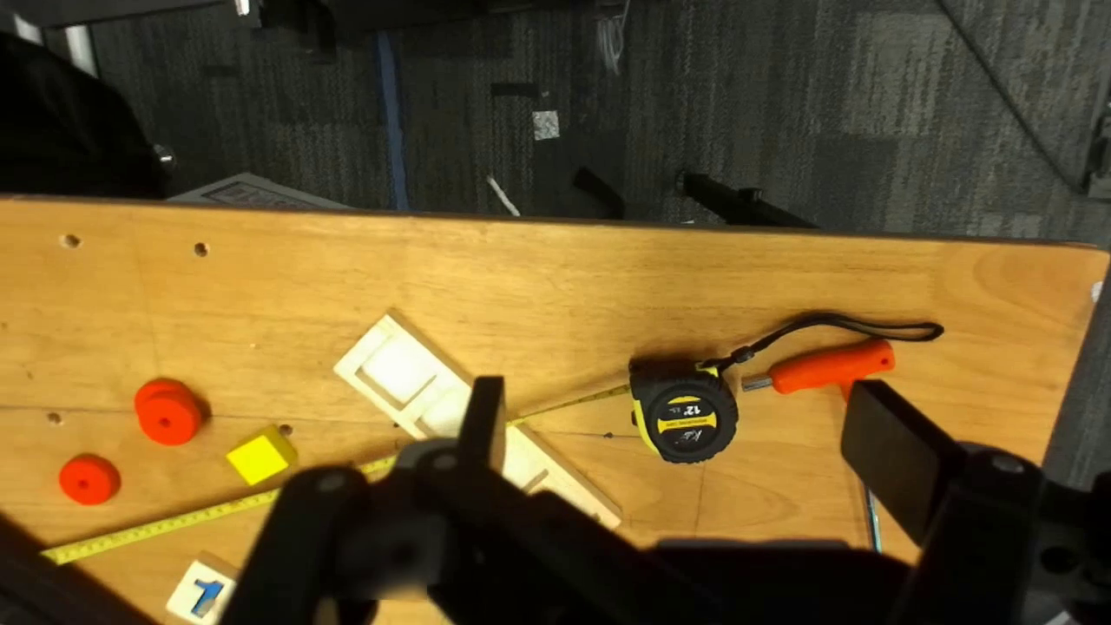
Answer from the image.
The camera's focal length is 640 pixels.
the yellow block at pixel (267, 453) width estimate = 38 mm
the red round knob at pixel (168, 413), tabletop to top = 21 mm
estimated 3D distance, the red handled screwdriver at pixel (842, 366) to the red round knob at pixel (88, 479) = 513 mm
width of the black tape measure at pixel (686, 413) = 66 mm
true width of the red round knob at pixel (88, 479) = 36 mm
